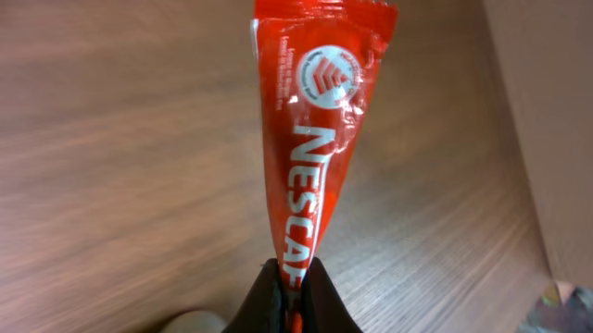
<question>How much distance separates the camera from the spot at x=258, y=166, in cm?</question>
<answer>31.9 cm from the camera.</answer>
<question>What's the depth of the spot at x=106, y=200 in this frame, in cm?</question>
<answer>The spot at x=106, y=200 sits about 24.9 cm away.</answer>
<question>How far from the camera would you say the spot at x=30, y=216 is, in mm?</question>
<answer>224 mm from the camera.</answer>
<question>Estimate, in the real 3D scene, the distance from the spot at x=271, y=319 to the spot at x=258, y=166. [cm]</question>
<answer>Estimated: 25.6 cm.</answer>
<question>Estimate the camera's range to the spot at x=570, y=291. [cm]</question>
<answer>About 67.7 cm from the camera.</answer>
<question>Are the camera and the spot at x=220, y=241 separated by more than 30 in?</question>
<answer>no</answer>
